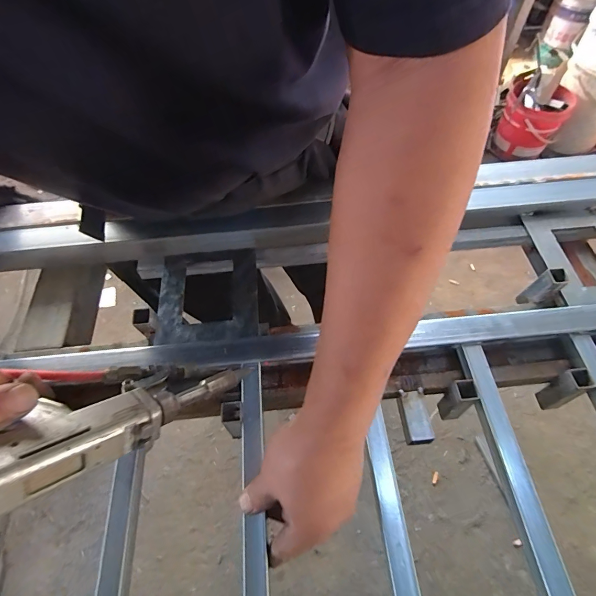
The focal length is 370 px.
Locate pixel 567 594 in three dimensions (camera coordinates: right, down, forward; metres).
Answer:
(0.210, 0.231, 0.288)

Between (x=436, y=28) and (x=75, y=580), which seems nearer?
(x=436, y=28)

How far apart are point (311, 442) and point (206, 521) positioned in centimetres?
94.5

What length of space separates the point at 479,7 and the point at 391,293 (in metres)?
0.145

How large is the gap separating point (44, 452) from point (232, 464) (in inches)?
35.83

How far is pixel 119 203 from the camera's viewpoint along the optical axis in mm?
315

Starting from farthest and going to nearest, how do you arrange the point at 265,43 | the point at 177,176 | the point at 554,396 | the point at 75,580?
the point at 75,580, the point at 554,396, the point at 177,176, the point at 265,43

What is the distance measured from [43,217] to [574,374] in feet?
2.211

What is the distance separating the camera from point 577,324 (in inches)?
16.10

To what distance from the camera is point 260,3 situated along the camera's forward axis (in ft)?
0.592

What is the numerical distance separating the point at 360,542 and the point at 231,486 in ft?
1.245

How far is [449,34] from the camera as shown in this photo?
18.1 centimetres

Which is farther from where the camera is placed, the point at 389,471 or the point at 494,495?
the point at 494,495

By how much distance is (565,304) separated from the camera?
43.6cm

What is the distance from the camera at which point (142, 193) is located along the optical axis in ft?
0.998

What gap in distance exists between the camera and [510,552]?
95.1cm

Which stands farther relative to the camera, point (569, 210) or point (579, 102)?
point (579, 102)

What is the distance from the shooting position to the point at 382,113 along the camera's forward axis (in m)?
0.215

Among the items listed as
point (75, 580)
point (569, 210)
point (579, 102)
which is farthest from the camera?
point (579, 102)

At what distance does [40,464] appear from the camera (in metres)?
0.224

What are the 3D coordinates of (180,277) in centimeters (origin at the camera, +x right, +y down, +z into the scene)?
(-14.9, -2.6, 46.9)

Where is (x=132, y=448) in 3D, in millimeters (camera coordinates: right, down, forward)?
(-123, 112, 275)

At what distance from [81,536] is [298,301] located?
0.945 m
